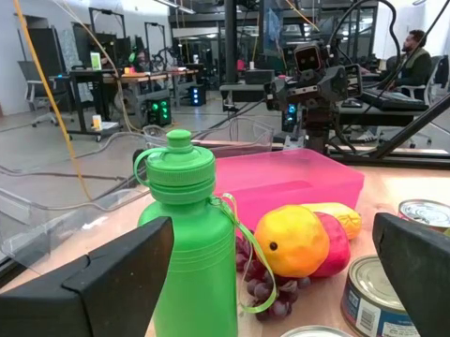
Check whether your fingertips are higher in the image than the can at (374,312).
Yes.

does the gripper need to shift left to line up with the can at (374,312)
No.

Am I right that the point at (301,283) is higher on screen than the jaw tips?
No.

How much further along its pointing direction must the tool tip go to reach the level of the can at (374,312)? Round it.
Roughly 11 cm ahead of the tips.

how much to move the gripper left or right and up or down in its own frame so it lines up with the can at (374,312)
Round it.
Shift 10 cm to the right and 15 cm down.

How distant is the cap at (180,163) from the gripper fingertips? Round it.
It's 10 cm.

